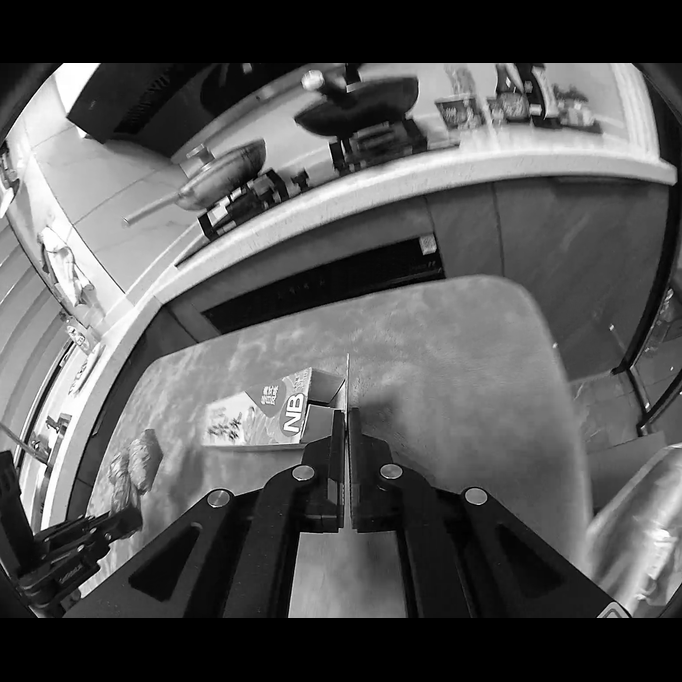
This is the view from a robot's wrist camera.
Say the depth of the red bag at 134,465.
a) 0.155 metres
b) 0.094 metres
a
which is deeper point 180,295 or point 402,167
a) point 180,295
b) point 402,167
a
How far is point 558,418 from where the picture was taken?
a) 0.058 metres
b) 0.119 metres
b
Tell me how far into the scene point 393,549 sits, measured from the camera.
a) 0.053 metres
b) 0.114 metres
b
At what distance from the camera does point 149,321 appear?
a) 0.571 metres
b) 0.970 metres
a
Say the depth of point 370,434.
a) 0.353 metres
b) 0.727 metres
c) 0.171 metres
c
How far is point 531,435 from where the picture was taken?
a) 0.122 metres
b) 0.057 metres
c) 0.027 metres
a
